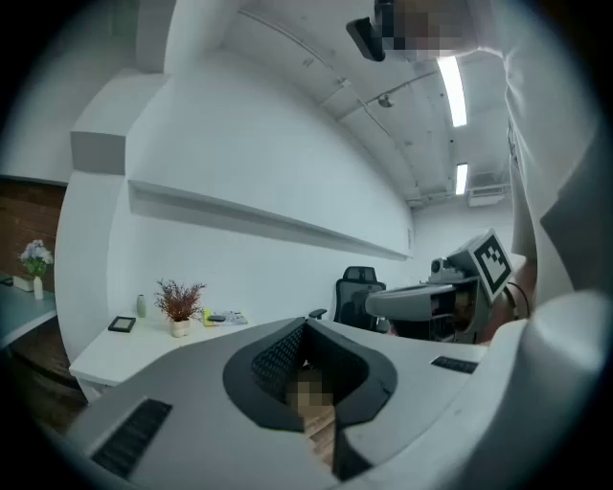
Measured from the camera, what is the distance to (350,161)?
5.680 ft

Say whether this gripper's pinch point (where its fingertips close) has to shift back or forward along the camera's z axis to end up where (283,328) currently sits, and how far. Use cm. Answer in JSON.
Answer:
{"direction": "back", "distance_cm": 2.4}

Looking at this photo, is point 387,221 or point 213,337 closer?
point 213,337

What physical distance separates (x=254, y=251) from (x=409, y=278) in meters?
4.644

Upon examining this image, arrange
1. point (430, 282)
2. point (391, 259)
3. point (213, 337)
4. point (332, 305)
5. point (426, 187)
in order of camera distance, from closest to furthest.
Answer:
point (430, 282) → point (213, 337) → point (332, 305) → point (391, 259) → point (426, 187)

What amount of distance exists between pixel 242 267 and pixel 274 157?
2.787ft

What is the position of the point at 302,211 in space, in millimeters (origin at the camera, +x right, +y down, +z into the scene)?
(-36, -264, 1134)

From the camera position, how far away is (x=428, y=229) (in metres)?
3.733

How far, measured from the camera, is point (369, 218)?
1.922 meters

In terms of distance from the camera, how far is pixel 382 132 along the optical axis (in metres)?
1.787

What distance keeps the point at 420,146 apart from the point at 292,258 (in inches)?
121.96

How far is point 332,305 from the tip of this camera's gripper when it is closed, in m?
1.596

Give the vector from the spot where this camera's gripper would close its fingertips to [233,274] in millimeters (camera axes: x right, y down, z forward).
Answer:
(-505, 145, 800)

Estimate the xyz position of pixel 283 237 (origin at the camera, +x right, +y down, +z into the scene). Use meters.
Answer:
(-0.188, -0.059, 1.188)

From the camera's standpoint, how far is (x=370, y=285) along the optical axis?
4.503 ft

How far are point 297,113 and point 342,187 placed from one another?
0.926 meters

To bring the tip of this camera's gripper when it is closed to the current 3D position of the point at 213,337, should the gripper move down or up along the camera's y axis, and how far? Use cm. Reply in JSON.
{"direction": "down", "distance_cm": 38.8}

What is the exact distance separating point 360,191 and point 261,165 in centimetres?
138.7

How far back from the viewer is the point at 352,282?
4.864 ft

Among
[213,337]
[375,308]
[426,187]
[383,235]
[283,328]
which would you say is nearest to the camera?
[283,328]

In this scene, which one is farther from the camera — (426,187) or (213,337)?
(426,187)

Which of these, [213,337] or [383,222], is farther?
[383,222]

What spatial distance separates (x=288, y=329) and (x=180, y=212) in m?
1.008

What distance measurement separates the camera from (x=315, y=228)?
133.2 centimetres

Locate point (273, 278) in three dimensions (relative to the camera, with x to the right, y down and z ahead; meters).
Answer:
(-0.261, 0.261, 1.105)

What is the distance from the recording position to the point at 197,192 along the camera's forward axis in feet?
2.153

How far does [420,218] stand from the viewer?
3954mm
